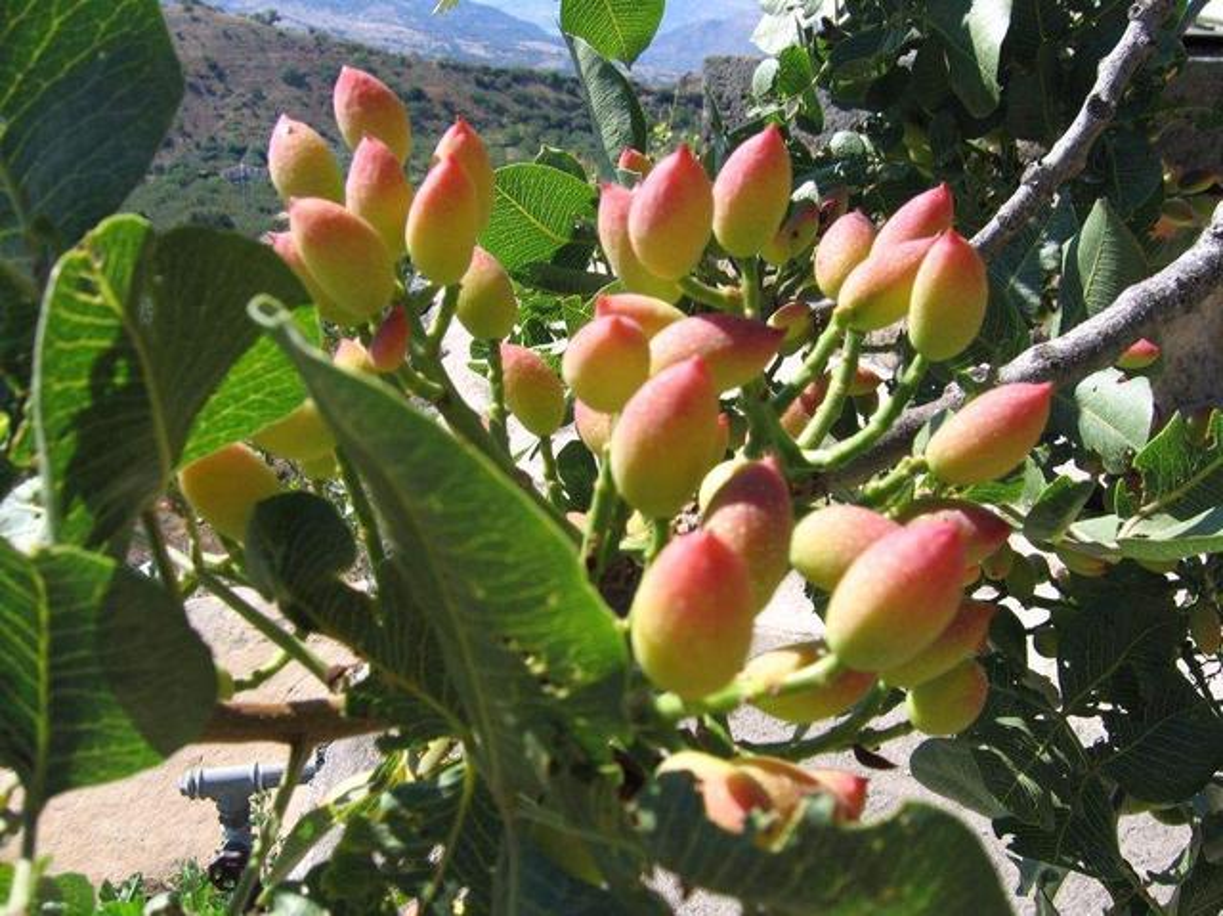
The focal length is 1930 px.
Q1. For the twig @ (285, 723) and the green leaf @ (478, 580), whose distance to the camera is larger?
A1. the twig

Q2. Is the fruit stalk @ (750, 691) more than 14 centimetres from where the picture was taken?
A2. yes

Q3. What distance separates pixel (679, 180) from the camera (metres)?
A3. approximately 0.335 metres

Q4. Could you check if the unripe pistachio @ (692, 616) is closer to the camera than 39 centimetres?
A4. yes

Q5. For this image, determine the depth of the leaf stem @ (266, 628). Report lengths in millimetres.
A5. approximately 304 millimetres

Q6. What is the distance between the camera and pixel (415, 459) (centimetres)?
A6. approximately 22.7 centimetres

